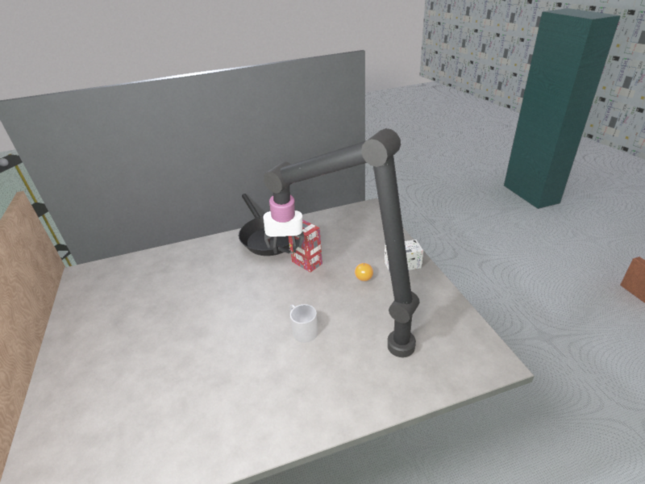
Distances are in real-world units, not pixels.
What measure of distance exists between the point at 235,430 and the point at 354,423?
28.5 centimetres

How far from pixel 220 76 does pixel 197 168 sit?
37.3 centimetres

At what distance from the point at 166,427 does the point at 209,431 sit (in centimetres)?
11.0

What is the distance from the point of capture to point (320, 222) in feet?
5.55

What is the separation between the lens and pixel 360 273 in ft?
4.44

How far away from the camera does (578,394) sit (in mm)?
1962

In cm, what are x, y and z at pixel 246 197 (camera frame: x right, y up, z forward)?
(-32.2, 18.9, 175.3)

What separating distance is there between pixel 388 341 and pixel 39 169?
135.6cm

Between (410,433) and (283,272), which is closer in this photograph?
(283,272)

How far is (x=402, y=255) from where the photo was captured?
96.1 centimetres

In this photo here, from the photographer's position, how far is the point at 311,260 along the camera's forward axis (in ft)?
4.65

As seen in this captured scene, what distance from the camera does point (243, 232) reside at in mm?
1606

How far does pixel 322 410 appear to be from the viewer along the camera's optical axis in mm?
1015

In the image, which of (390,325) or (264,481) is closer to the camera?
(390,325)

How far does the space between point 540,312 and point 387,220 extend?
6.230ft

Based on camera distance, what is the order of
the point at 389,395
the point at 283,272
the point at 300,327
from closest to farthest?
the point at 389,395, the point at 300,327, the point at 283,272

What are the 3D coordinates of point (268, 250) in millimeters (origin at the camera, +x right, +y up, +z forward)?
(-192, -30, 1487)

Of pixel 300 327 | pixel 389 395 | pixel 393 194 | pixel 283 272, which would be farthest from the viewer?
pixel 283 272

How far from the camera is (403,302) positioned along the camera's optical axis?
102.8cm

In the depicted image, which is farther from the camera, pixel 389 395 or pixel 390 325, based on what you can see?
pixel 390 325

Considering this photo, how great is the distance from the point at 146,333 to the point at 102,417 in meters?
0.27

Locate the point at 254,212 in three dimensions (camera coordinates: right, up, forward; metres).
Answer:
(-0.278, 0.120, 1.688)

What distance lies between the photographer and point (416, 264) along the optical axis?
1408 mm
